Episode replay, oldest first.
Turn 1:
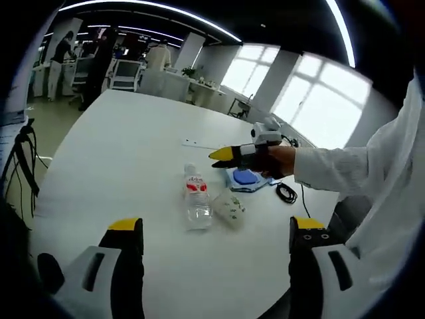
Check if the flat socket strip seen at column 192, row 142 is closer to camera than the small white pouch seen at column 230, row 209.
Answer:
No.
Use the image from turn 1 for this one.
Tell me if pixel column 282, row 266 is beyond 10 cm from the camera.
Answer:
Yes.
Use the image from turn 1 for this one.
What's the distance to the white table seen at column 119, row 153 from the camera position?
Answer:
33.0 cm.
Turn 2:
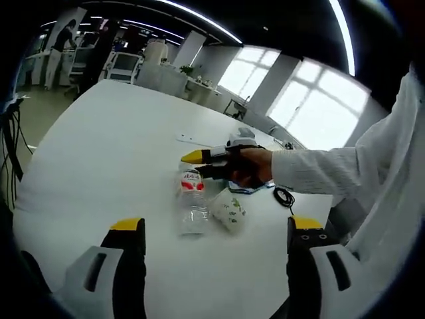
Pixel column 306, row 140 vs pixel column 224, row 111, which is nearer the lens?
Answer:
Pixel column 306, row 140.
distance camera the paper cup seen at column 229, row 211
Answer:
25.8 cm.
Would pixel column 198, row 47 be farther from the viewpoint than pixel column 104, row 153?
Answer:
Yes.
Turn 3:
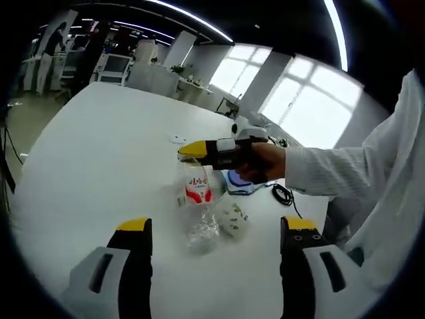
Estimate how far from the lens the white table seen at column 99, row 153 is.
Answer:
24.3 cm.
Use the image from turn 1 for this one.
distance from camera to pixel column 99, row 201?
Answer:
20.1 cm.
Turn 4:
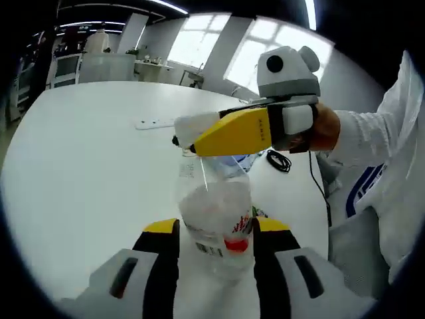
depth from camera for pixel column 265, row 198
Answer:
30.0 cm.
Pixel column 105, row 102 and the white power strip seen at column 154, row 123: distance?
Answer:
23.4 cm.
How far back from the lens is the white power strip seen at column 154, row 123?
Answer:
36.2 cm.
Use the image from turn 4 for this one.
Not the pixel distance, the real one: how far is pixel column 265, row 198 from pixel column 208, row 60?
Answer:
336.3 cm.
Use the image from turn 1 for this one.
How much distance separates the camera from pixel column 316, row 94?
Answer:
197.7 cm.
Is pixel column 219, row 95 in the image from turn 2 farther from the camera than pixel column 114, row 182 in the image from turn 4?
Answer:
Yes.
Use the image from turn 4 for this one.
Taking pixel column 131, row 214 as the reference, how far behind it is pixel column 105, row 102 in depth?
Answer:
19.1 cm.
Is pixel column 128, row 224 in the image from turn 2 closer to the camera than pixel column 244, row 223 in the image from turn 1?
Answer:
Yes.
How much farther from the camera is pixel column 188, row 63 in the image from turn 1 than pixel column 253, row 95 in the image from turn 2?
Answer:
157.9 cm.
